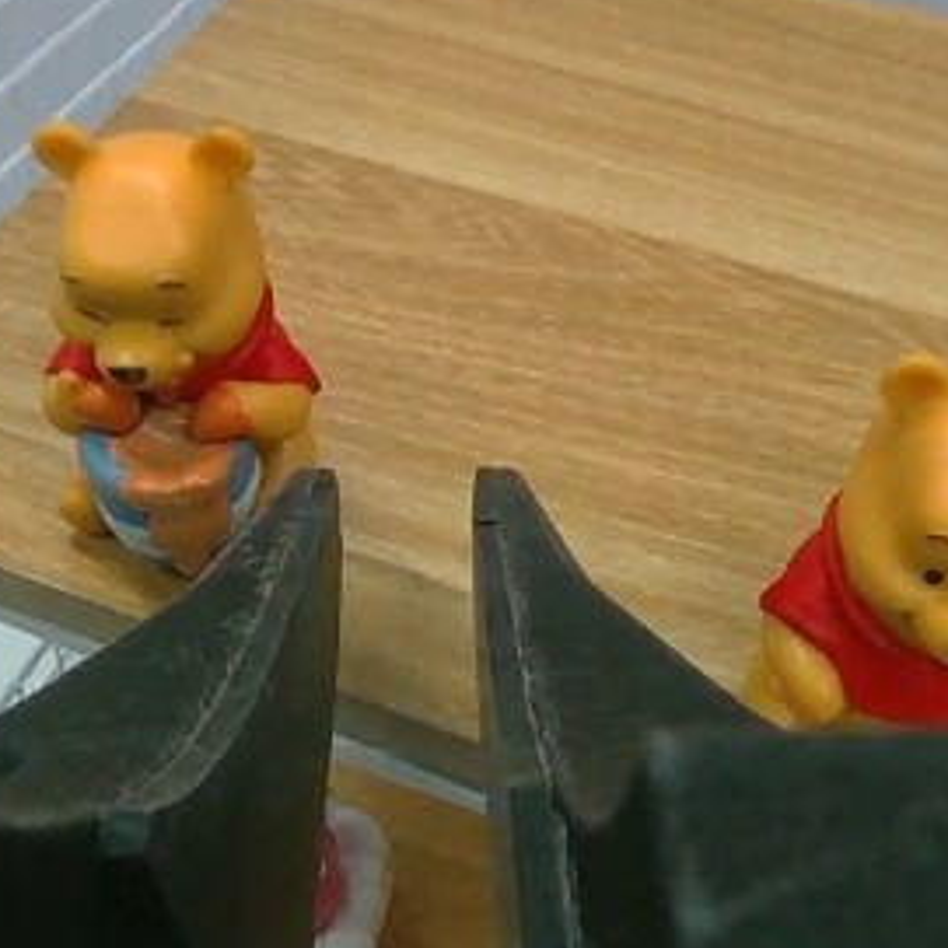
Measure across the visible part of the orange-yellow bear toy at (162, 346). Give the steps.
Actual size ≈ 2.7 cm
Opposite edges: (52, 349), (297, 343)
Apparent size = sqrt((297 - 52)^2 + (349 - 343)^2) = 245 px
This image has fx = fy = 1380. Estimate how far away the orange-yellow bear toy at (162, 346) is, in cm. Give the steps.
Depth = focal length * actual size / apparent size = 1380 * 2.7 / 245 = 15.2 cm
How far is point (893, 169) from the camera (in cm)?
23.6
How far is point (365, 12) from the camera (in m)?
0.265
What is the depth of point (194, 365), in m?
0.144
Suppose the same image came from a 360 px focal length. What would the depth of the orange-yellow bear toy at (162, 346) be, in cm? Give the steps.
Depth = focal length * actual size / apparent size = 360 * 2.7 / 245 = 4.0 cm
